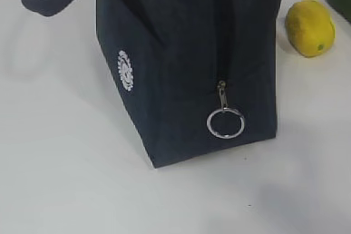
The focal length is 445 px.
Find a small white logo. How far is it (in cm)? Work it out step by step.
Position in the image: (124, 69)
Edge pixels: (122, 50), (128, 91)
Span in the image = sqrt((128 - 122)^2 + (91 - 50)^2) = 41 px
Physical span ≈ 4.0 cm
Depth = focal length * physical span / span in the image = 445 * 4.0 / 41 = 43.4 cm
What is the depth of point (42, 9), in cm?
38.5
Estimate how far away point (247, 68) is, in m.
0.40
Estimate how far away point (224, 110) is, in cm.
41.0
